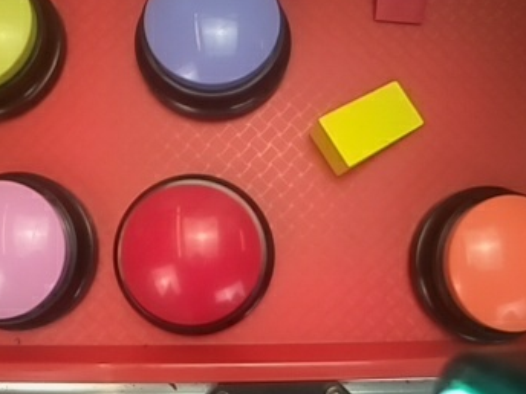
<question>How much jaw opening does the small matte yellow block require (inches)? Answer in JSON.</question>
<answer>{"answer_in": 1.2}</answer>
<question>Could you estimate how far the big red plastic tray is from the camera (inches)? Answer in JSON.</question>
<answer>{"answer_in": 11.1}</answer>
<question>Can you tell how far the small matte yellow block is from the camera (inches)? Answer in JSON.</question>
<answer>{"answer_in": 10.7}</answer>
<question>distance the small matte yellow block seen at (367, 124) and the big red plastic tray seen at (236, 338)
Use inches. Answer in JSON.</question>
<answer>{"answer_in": 5.4}</answer>
